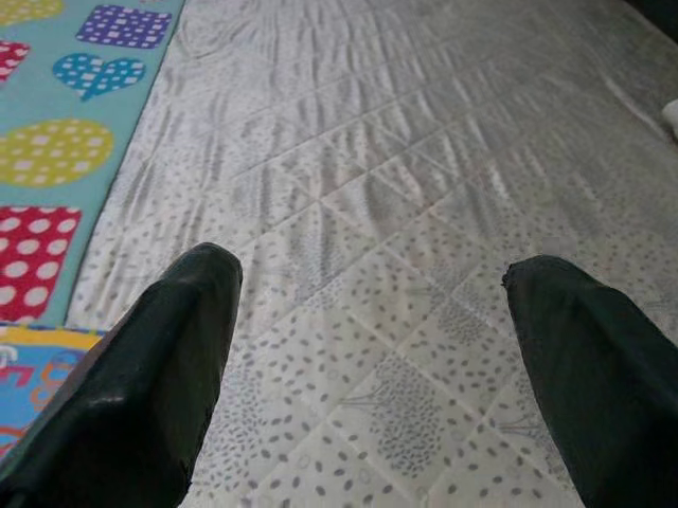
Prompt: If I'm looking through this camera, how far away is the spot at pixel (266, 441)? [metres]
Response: 0.360m

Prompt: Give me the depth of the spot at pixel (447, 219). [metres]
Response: 0.567m

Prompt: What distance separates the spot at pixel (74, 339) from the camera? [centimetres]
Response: 38.2cm

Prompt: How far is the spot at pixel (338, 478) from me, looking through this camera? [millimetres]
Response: 352mm

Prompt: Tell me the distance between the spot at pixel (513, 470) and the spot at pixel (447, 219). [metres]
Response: 0.302m

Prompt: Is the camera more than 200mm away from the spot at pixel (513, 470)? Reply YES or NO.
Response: YES

